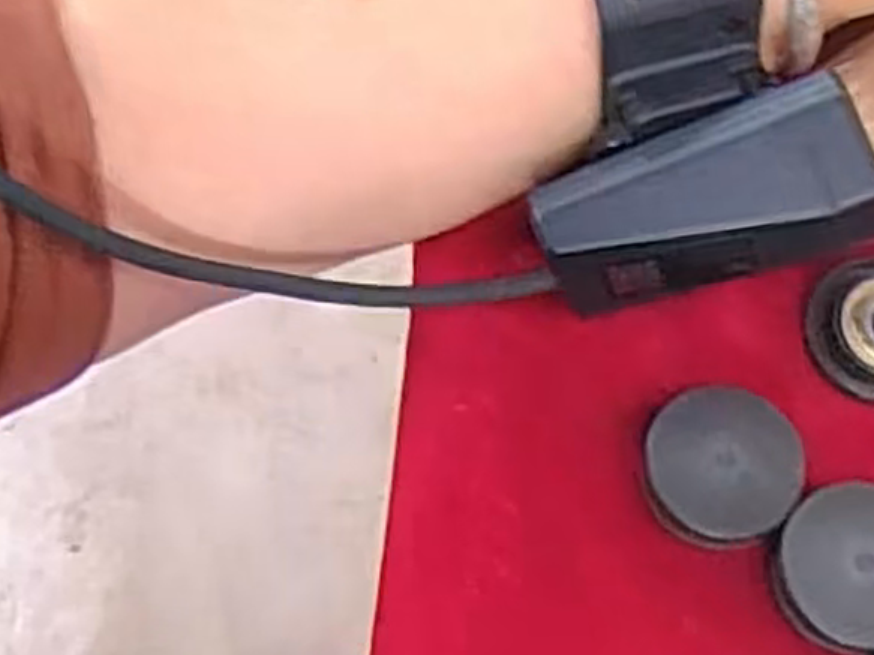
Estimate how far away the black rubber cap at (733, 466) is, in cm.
24.6
